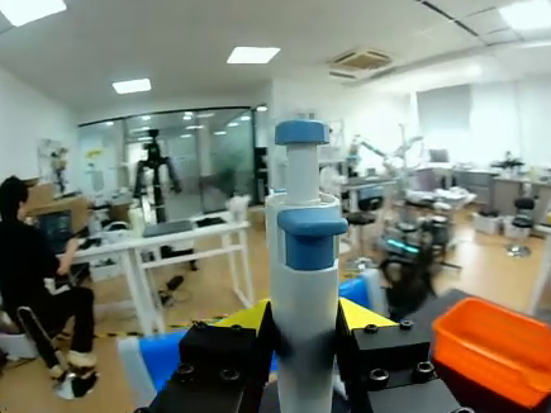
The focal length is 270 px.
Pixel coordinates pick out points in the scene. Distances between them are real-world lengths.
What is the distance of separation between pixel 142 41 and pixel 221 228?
8.046 ft

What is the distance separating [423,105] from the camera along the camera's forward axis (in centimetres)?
516.0

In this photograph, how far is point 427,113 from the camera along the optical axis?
200.98 inches

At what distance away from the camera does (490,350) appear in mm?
382

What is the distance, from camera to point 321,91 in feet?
15.864

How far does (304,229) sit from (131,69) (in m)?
4.229

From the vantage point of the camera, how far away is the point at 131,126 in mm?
4964

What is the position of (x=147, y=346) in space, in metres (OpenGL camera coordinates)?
(-0.122, -0.130, -0.206)

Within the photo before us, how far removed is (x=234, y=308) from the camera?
2082 millimetres

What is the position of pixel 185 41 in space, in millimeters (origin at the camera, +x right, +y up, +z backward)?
(-1124, 1947, -2646)

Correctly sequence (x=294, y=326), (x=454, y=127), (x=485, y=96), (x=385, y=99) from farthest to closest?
(x=385, y=99), (x=454, y=127), (x=485, y=96), (x=294, y=326)

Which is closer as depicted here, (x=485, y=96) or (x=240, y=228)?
(x=240, y=228)

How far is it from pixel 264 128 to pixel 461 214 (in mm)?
4267

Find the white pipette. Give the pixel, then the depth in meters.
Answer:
[304, 262], 0.083 meters

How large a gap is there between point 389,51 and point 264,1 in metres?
2.118

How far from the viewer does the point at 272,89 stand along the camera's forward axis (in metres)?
4.574

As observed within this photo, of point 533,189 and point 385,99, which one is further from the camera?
point 385,99

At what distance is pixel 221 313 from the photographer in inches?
79.27
